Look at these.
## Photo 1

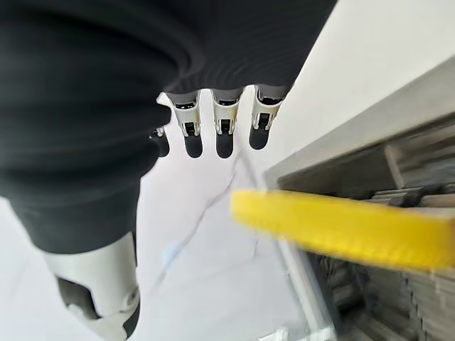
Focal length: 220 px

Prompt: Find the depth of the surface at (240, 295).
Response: 53.2 centimeters

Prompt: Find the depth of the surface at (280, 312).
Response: 53.3 centimeters

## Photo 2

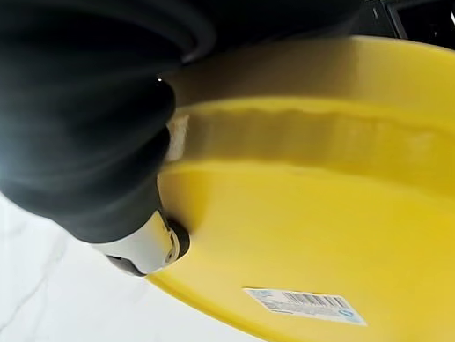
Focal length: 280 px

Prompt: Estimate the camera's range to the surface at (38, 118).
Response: 5.2 centimeters

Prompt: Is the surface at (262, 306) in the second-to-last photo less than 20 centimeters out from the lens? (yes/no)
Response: no

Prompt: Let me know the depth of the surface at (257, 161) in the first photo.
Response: 52.1 centimeters

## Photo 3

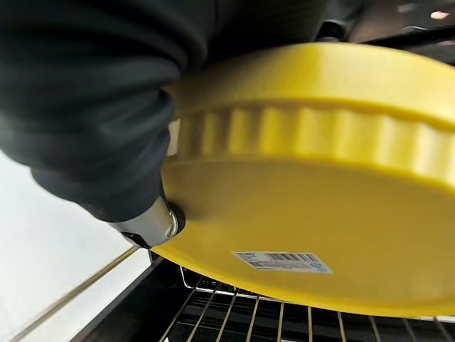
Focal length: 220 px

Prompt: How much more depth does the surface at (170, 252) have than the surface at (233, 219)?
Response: 5.0 centimeters

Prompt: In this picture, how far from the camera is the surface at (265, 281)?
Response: 17.7 centimeters

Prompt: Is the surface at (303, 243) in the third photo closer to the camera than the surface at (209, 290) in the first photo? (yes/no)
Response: yes

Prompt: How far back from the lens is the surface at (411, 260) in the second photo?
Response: 9.2 centimeters

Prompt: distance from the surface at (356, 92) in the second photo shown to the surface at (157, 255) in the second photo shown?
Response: 8.0 centimeters

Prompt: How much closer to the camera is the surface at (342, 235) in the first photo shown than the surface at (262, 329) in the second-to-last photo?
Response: 10.7 centimeters

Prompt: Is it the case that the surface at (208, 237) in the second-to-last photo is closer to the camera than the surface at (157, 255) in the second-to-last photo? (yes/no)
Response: no

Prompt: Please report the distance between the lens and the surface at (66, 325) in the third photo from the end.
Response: 51.1 centimeters

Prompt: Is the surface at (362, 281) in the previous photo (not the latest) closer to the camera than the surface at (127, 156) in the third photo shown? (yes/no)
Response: no

